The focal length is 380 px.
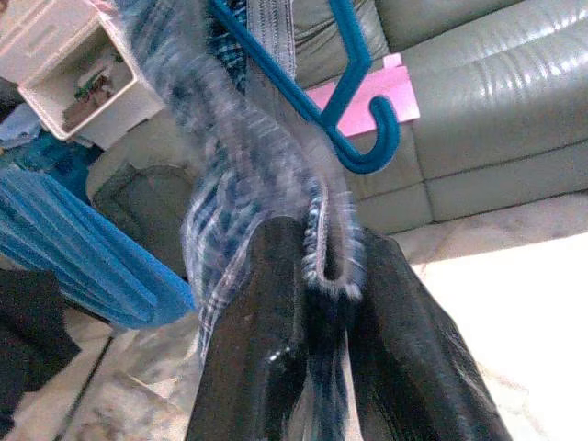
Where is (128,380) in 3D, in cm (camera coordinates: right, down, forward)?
(-53.0, 51.1, 116.8)

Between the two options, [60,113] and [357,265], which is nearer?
[357,265]

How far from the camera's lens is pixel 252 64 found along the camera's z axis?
0.164 metres

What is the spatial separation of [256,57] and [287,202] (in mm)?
92

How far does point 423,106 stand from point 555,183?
399 mm

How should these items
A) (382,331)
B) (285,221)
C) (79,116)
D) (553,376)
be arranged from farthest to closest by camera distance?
(79,116)
(553,376)
(285,221)
(382,331)

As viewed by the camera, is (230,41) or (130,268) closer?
(230,41)

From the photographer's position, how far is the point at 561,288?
2.735 feet

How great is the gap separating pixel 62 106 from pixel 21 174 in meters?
0.480

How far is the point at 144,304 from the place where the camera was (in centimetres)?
100.6

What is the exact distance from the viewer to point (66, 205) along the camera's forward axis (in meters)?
0.824

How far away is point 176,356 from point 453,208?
926mm

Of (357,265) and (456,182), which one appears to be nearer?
(357,265)

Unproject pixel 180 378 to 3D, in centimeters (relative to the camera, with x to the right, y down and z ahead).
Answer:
(-33.9, 46.7, 108.7)

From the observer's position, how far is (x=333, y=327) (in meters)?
0.069

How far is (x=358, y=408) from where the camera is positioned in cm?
6.7

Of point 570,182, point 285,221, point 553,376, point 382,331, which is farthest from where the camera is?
point 570,182

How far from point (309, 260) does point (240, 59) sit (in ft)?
0.417

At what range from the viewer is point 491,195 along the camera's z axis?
37.08 inches

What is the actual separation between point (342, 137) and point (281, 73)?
0.131ft

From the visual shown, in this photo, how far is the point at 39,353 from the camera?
0.741 meters

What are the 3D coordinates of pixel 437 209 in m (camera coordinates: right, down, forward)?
(0.377, -0.027, 0.986)

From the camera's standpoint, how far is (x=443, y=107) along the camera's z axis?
0.800 meters
